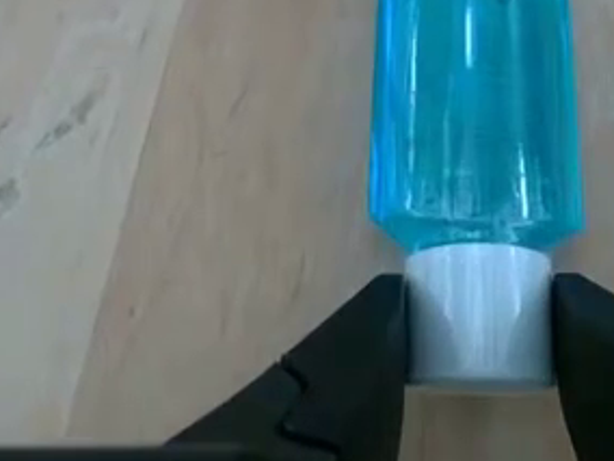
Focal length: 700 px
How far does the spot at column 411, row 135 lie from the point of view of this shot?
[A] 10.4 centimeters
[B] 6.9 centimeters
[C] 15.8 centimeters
A
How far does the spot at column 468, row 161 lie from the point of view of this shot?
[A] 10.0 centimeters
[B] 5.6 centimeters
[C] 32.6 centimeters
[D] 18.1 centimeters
A
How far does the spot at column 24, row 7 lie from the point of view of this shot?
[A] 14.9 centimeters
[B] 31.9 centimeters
A
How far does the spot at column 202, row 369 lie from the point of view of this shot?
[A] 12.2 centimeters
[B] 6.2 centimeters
A
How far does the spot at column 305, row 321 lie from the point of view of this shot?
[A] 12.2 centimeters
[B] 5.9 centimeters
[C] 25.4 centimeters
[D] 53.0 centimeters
A
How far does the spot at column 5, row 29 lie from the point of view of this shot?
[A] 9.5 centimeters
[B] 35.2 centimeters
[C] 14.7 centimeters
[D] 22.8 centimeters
C
